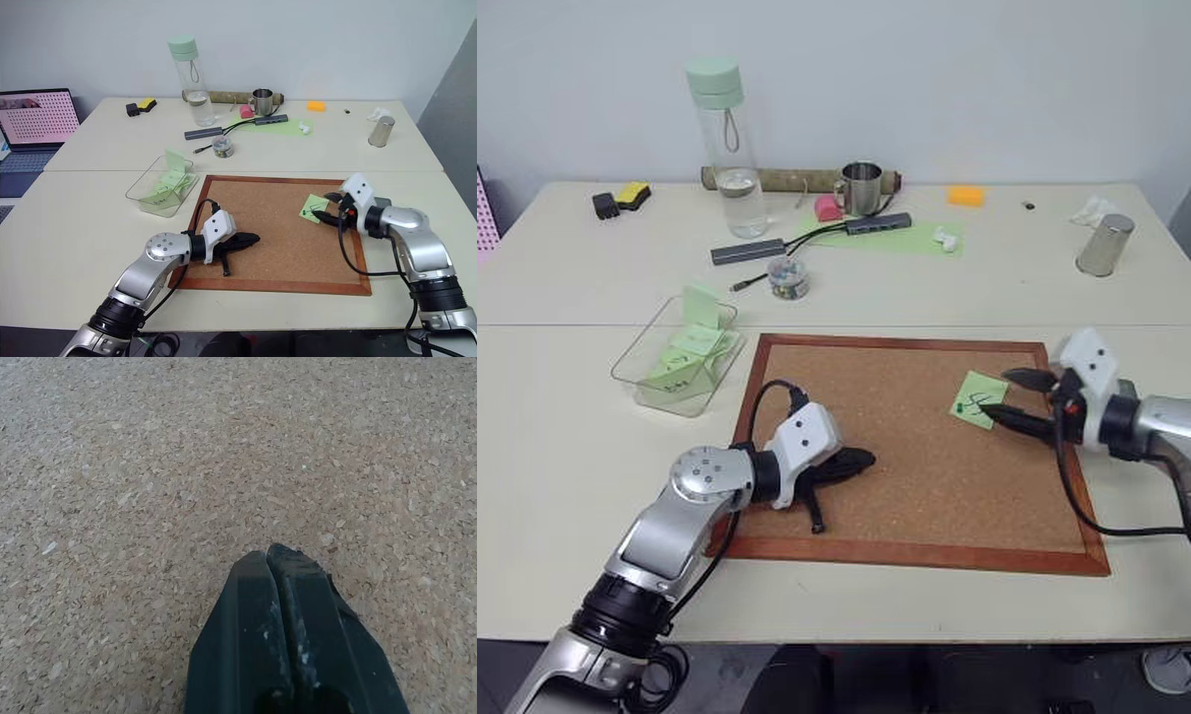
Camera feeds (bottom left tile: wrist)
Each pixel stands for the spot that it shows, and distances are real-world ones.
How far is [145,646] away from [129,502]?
0.151 ft

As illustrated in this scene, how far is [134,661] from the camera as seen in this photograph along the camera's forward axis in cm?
9.3

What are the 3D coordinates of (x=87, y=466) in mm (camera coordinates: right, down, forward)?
(-50, -23, 130)

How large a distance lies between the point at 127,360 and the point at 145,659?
13.0cm

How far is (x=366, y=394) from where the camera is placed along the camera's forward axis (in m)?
0.146

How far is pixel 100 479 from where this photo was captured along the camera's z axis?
0.126m

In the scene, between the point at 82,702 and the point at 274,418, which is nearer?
the point at 82,702

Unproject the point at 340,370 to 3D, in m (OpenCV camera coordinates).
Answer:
(0.040, -0.066, 0.156)

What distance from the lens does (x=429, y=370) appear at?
0.154m

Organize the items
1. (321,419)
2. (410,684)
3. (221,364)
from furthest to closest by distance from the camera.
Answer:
(221,364)
(321,419)
(410,684)

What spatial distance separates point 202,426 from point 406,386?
0.079 meters

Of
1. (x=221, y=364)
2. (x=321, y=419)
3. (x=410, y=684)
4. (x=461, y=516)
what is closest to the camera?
(x=410, y=684)

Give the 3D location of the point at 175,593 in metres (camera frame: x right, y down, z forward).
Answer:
(-0.016, 0.015, 0.102)

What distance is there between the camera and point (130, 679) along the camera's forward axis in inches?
3.56

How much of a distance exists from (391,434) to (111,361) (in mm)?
118

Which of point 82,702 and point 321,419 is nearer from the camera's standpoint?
point 82,702

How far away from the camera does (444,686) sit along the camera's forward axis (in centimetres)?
8.6

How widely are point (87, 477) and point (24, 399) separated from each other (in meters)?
0.056

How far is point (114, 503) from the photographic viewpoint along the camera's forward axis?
0.120 m

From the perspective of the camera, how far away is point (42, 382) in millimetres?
160

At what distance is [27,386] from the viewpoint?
0.159 meters

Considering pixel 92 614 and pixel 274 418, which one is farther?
pixel 274 418

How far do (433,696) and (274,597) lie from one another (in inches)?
1.74
